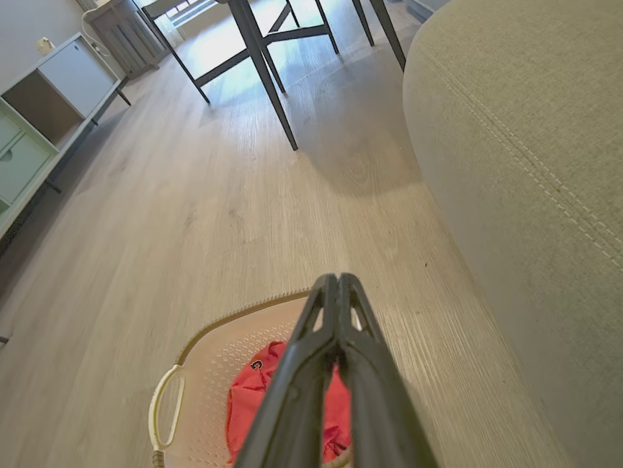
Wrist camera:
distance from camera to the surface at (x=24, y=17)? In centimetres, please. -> 240
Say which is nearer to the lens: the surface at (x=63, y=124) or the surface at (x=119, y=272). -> surface at (x=119, y=272)
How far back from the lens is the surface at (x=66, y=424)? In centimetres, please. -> 80
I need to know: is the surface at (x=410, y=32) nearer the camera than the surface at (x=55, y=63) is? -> Yep
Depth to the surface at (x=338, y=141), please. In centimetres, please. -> 102
